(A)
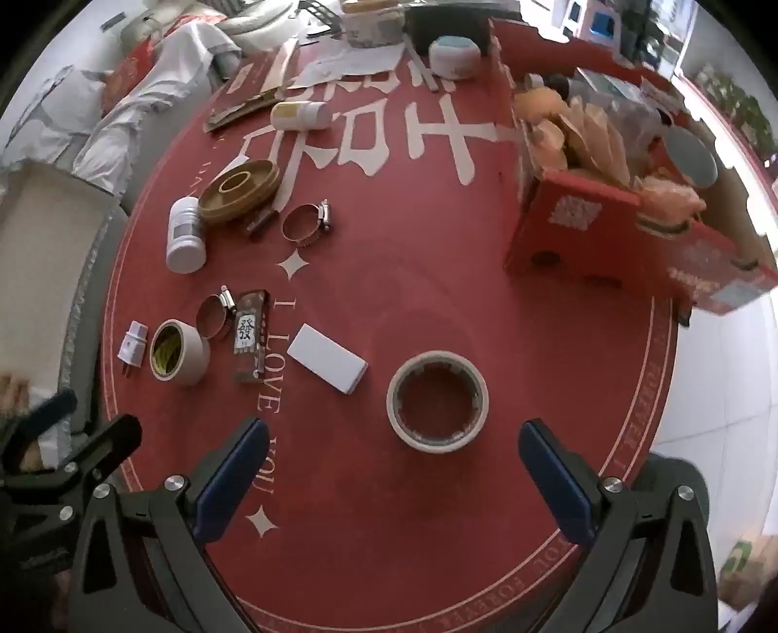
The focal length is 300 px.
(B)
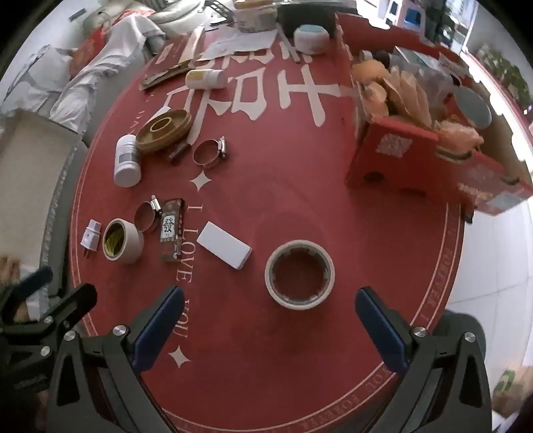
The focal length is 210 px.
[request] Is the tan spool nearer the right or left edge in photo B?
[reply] left
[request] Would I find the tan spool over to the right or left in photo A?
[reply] left
